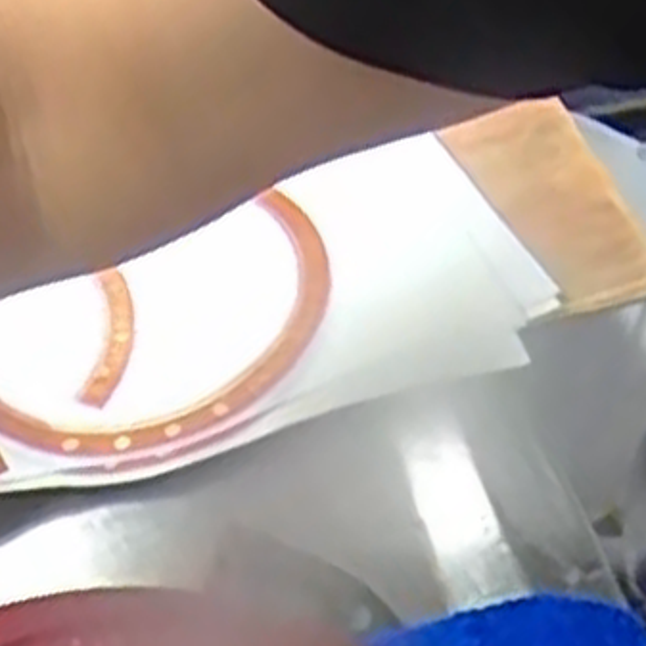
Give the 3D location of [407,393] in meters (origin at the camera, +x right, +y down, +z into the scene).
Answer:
(0.026, 0.021, 0.428)

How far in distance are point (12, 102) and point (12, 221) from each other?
0.029m

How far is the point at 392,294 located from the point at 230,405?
0.063 m

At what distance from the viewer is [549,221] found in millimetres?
482

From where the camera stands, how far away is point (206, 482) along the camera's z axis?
417mm

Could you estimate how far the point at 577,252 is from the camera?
47.0cm

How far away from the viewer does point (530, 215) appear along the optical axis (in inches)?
19.02

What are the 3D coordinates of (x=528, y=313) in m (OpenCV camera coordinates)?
(0.065, -0.003, 0.443)

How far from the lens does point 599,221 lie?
47.9 cm

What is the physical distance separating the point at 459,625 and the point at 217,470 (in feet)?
0.424

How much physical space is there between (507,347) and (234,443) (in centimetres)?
8.9

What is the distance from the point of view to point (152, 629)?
244mm

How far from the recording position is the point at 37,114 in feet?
1.005

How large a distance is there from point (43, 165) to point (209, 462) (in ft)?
0.449

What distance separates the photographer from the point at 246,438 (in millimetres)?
425

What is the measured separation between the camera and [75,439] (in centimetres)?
42.2

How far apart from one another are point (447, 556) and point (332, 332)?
85mm

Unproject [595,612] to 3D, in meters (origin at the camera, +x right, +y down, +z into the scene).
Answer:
(0.058, 0.062, 0.309)
